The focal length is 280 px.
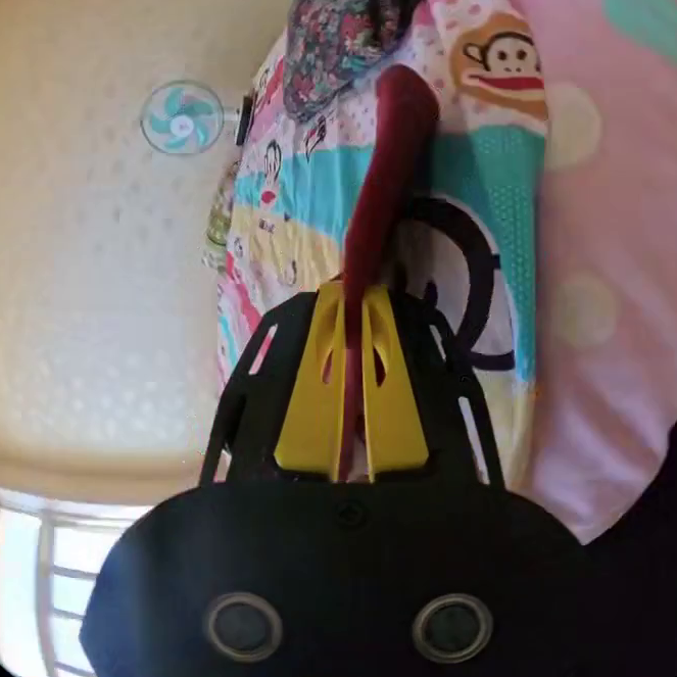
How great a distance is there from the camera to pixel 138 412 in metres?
1.668

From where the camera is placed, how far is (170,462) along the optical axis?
194.2 cm

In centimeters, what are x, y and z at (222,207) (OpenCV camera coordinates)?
(-55.0, -58.8, 116.9)

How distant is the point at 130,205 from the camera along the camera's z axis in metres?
1.131

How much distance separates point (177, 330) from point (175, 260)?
1.374 feet

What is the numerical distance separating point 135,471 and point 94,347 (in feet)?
3.572

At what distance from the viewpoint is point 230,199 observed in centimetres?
113.7

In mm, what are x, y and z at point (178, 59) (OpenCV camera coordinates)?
(-808, -1291, 809)

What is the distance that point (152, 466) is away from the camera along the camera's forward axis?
1.892 meters

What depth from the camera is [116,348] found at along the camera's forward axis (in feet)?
4.708

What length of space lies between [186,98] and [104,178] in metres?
0.625

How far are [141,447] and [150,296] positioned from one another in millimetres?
1198

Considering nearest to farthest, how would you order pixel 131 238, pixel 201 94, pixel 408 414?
pixel 408 414
pixel 201 94
pixel 131 238

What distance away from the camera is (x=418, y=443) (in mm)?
66

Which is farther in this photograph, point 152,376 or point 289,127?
point 152,376

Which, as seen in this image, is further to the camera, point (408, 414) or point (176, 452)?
point (176, 452)

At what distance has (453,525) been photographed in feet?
0.153

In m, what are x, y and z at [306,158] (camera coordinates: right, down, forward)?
(-0.052, -0.276, 0.384)

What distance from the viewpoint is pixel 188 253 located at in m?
1.388

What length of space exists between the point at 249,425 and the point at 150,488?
2472 millimetres

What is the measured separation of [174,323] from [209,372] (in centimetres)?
40.7

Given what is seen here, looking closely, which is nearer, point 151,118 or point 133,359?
point 151,118

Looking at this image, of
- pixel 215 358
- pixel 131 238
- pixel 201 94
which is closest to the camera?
pixel 201 94
